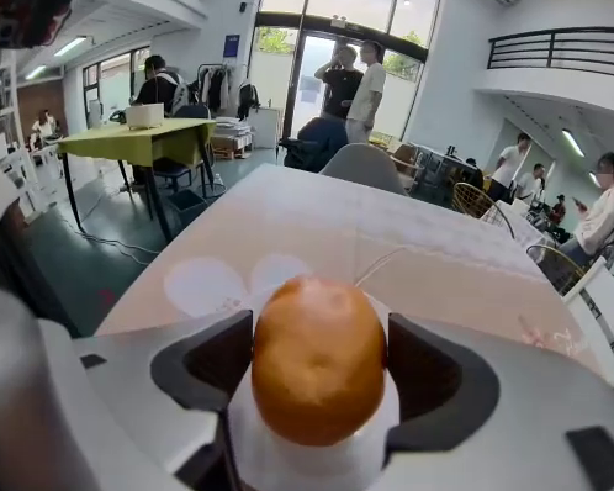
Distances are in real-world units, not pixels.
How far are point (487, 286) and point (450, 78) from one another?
4.67 m

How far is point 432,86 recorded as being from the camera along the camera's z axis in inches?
94.81

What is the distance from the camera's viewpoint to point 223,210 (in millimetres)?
245

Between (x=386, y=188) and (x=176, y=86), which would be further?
(x=176, y=86)

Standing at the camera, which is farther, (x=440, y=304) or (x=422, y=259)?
(x=422, y=259)

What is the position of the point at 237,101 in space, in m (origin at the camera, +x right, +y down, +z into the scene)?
(-1.352, -2.610, 2.776)

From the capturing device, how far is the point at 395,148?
2.93 m

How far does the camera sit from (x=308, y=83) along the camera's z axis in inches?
114.74

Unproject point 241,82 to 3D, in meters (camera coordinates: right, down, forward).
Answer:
(-1.301, -2.976, 2.624)

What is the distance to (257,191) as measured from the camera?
0.30 meters

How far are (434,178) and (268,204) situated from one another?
317.4cm

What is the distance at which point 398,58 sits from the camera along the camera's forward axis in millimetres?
2352

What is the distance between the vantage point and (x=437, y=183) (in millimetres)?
2542

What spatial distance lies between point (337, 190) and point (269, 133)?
359.8 cm

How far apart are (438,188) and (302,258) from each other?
3464 millimetres

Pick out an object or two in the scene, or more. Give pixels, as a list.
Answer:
- small white plate [298, 469]

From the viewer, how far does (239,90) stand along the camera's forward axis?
259.2 centimetres

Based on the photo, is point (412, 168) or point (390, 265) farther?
point (412, 168)
